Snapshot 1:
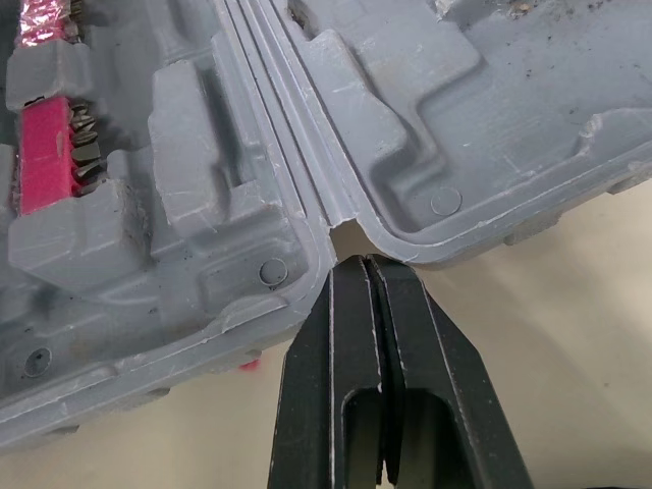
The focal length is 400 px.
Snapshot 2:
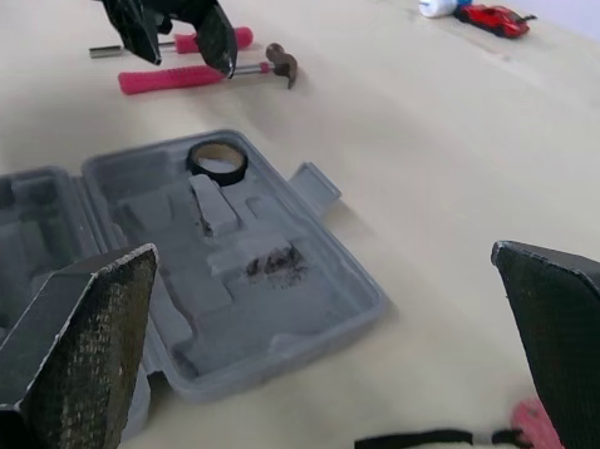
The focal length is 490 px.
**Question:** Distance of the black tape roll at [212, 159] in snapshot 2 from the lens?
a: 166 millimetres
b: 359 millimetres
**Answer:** b

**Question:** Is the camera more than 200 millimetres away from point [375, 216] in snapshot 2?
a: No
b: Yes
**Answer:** b

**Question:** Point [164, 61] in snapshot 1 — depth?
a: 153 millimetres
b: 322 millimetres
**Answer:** a

